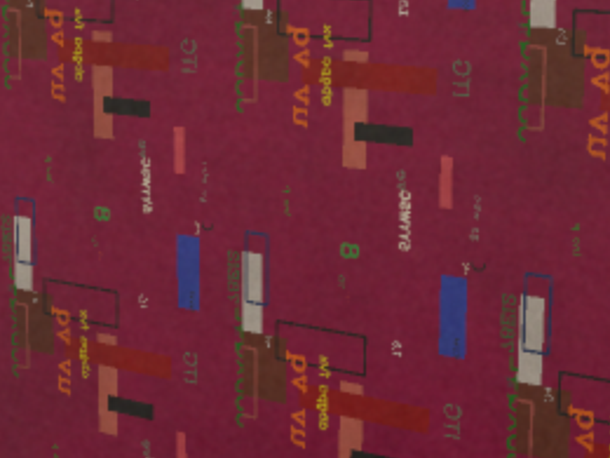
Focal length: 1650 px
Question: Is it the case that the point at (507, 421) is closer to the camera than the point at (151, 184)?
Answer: Yes

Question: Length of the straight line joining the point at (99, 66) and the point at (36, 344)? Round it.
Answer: Approximately 0.09 m

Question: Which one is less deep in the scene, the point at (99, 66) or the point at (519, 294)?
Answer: The point at (519, 294)

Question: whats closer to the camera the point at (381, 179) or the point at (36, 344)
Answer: The point at (381, 179)

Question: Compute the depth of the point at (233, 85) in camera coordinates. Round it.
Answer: Approximately 0.43 m

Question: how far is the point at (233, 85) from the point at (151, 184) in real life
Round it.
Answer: Approximately 0.04 m

